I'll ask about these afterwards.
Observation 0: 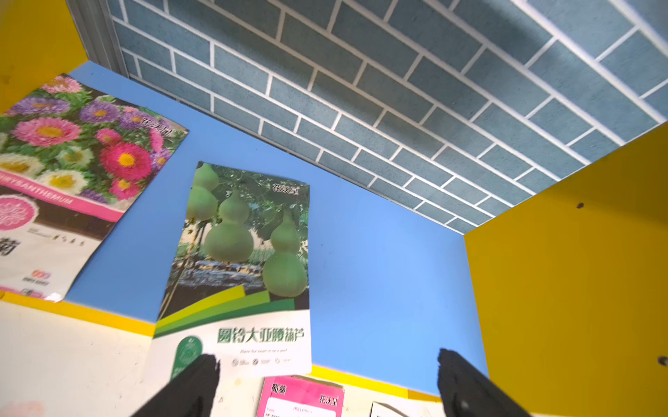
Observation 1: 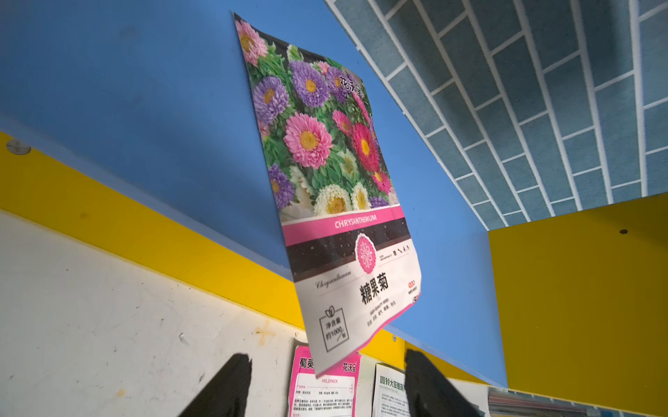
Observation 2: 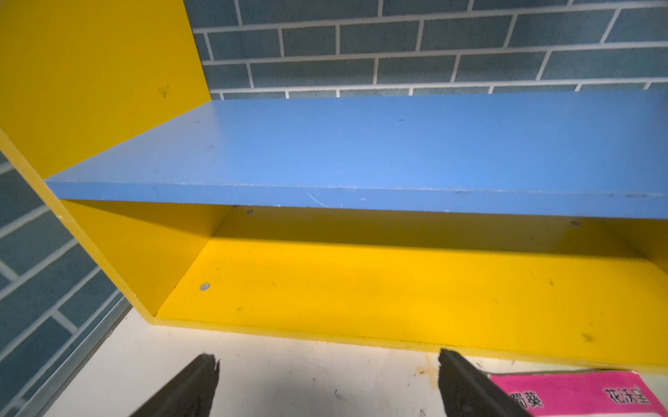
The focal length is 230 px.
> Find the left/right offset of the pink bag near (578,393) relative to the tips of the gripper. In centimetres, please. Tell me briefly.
My estimate is 17.6 cm right.
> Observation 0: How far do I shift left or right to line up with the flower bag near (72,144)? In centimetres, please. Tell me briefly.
Just about 21.1 cm left.
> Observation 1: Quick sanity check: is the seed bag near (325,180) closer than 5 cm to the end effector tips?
no
